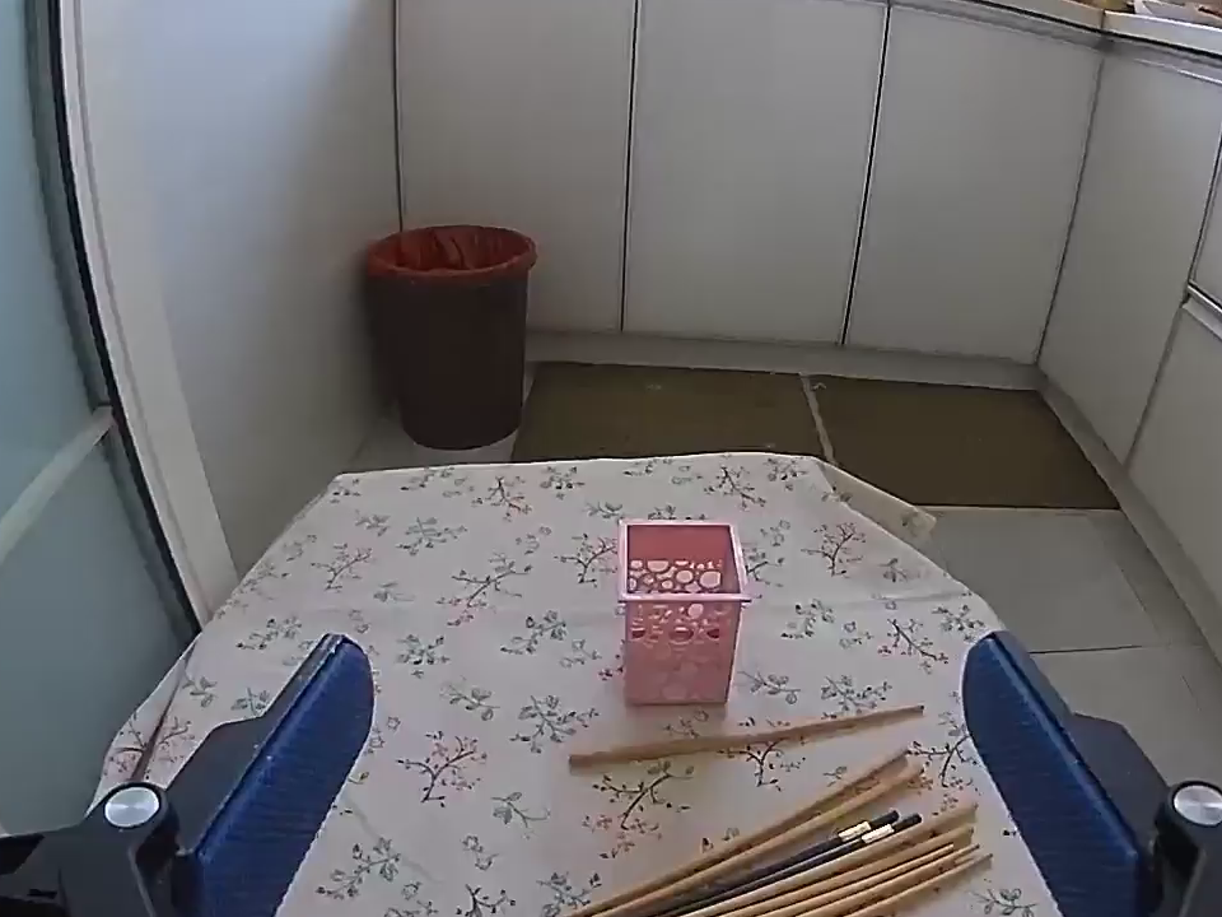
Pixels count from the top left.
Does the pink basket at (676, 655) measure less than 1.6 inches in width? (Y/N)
N
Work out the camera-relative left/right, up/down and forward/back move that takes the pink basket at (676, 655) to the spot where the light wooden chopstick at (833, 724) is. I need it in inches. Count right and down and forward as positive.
4.0, 2.1, 0.5
